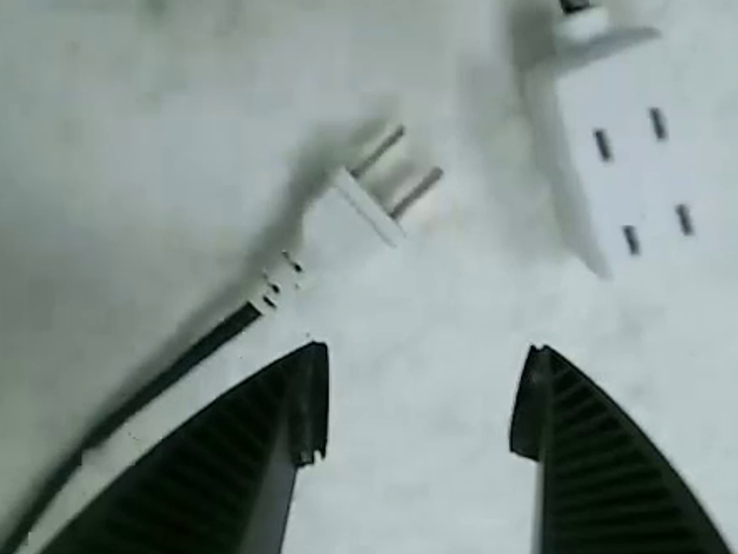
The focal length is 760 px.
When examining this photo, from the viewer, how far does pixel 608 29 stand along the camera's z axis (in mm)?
164

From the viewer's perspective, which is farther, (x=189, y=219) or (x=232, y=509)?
(x=189, y=219)

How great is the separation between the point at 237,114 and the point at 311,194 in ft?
0.083

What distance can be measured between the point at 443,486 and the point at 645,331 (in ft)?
0.221

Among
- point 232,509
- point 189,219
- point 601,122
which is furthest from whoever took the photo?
point 189,219

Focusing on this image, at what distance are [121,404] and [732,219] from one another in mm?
161

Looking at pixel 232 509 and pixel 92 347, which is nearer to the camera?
pixel 232 509

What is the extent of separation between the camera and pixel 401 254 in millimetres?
188

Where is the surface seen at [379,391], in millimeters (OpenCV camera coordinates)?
(3, 30, 199)

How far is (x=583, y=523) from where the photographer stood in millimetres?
90

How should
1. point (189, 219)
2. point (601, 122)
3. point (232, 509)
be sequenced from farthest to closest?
point (189, 219) → point (601, 122) → point (232, 509)

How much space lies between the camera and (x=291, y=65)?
0.573 ft

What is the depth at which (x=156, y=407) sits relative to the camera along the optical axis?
0.655 feet

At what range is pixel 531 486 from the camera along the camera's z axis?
0.207 metres

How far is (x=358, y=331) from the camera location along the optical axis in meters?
0.194

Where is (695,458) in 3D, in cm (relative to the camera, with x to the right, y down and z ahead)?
(8.7, 4.8, 20.4)

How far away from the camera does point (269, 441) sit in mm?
107

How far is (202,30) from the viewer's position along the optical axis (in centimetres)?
17.3

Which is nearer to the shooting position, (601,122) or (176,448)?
(176,448)

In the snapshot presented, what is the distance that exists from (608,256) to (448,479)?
0.076m

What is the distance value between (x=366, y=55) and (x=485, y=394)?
91mm

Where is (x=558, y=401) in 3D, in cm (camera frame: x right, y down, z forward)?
(2.8, 1.9, 11.4)
